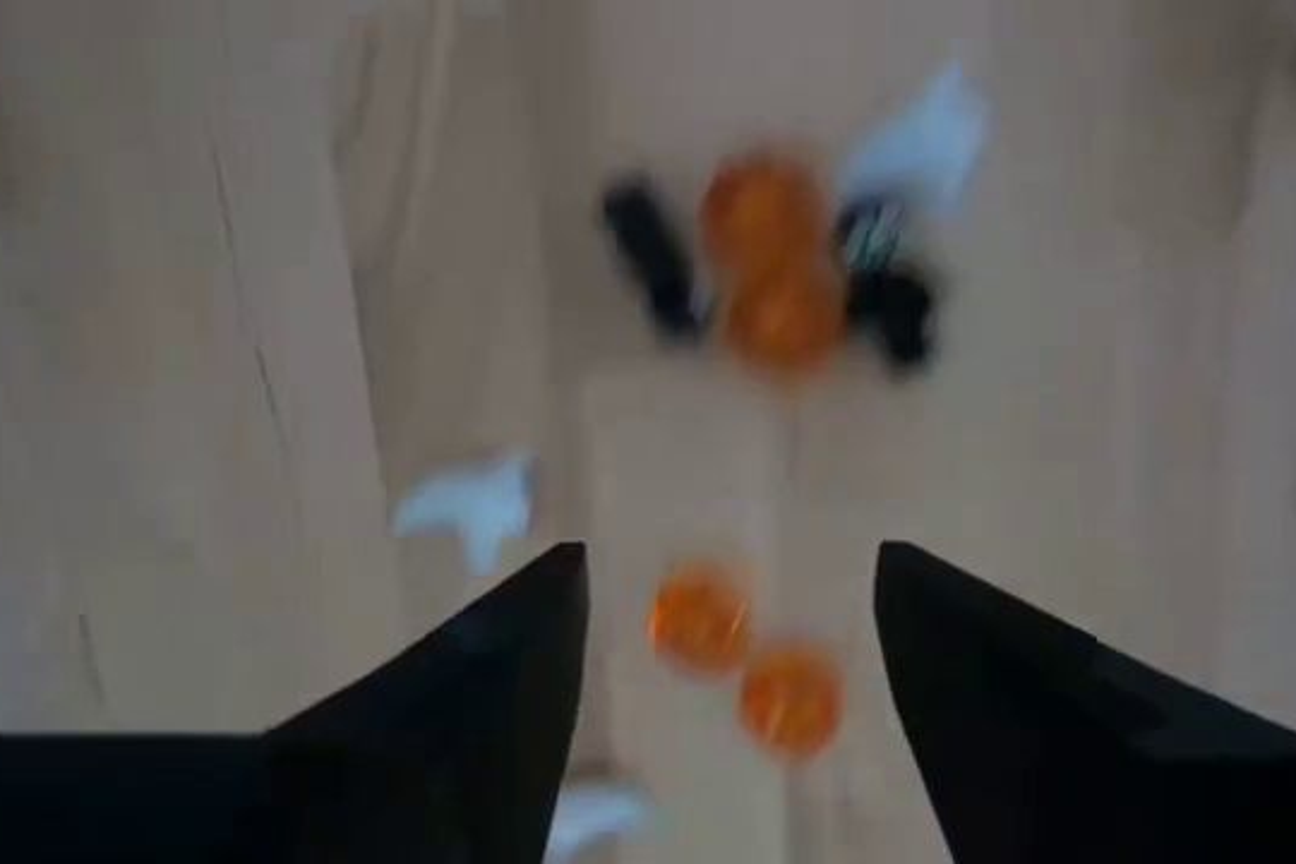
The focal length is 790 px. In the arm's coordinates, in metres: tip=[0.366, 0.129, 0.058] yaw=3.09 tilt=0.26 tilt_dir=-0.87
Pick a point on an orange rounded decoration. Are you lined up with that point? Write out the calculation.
Orange rounded decoration: at (790, 687)
Going straight down, the gripper lands at: (760, 475)
Offset right in the image ≈ 0.007 m
Offset up in the image ≈ -0.048 m
Image right, in the arm's axes = (cos(yaw), sin(yaw)) = (cos(3.09), sin(3.09)) = (-0.999, 0.052)
Image up, in the arm's axes = (-sin(yaw), cos(yaw)) = (-0.052, -0.999)
Move = offset right · image right + offset up · image up = 0.007 · (-0.999, 0.052) + (-0.048) · (-0.052, -0.999) = (-0.004, 0.048) m
Goal = tip + move = (0.366, 0.129) + (-0.004, 0.048) = (0.362, 0.177) m
Distance to move = √((-0.004)² + 0.048²) = 0.048 m
Lined up (within 0.02 m)? 0.048 ≥ 0.02, so no
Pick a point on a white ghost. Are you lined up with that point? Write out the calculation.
White ghost: at (471, 502)
Going straight down, the gripper lands at: (760, 475)
Offset right in the image ≈ -0.063 m
Offset up in the image ≈ -0.007 m
Image right, in the arm's axes = (cos(yaw), sin(yaw)) = (cos(3.09), sin(3.09)) = (-0.999, 0.052)
Image up, in the arm's axes = (-sin(yaw), cos(yaw)) = (-0.052, -0.999)
Move = offset right · image right + offset up · image up = -0.063 · (-0.999, 0.052) + (-0.007) · (-0.052, -0.999) = (0.063, 0.004) m
Goal = tip + move = (0.366, 0.129) + (0.063, 0.004) = (0.429, 0.133) m
Distance to move = √(0.063² + 0.004²) = 0.063 m
Lined up (within 0.02 m)? 0.063 ≥ 0.02, so no
